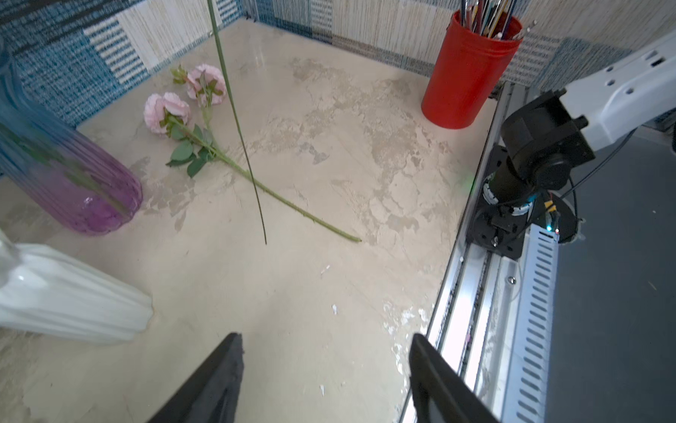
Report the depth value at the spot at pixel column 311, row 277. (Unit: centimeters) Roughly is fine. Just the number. 35
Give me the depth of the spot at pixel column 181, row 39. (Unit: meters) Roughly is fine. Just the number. 0.62
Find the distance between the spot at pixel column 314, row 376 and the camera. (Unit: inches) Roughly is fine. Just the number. 12
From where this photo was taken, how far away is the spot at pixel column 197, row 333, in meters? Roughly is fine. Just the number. 0.31
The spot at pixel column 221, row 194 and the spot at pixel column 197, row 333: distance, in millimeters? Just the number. 197
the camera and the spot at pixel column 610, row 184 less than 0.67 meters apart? Yes
